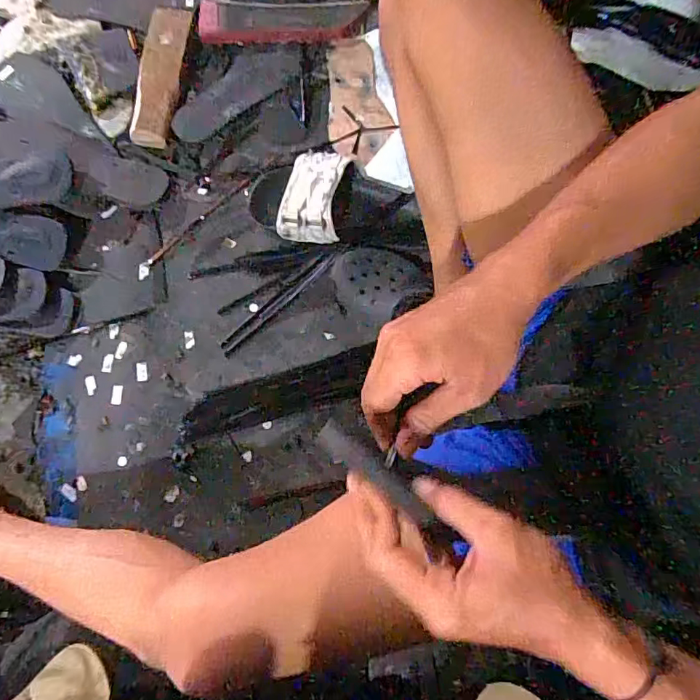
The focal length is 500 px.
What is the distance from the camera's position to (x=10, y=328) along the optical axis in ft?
2.078

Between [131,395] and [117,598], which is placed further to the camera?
[131,395]

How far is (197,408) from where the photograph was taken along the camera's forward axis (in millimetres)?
618

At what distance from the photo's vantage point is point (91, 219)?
651 mm

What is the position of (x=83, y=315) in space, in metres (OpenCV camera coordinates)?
(-0.352, -0.047, 0.637)

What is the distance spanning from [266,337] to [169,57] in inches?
16.62

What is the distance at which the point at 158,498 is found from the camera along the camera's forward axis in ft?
1.947

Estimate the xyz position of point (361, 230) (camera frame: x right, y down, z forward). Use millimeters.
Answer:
(11, -152, 639)

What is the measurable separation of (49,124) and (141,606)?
0.620 metres

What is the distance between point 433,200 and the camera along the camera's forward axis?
493 millimetres

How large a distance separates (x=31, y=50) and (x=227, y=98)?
0.305 meters

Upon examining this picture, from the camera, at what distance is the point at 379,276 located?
25.00 inches

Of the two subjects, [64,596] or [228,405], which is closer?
[64,596]

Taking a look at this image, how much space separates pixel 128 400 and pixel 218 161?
0.339m

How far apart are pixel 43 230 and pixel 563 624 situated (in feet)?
2.287

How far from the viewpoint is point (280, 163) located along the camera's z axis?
0.686m

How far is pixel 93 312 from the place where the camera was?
0.639 metres

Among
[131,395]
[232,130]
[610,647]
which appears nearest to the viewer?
[610,647]

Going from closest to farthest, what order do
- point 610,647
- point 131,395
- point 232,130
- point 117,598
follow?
point 610,647
point 117,598
point 131,395
point 232,130

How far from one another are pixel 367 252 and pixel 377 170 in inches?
5.09

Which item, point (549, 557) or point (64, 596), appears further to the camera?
point (64, 596)

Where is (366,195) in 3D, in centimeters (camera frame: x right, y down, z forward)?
(1.8, -19.5, 63.6)

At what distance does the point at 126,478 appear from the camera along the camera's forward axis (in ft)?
1.958
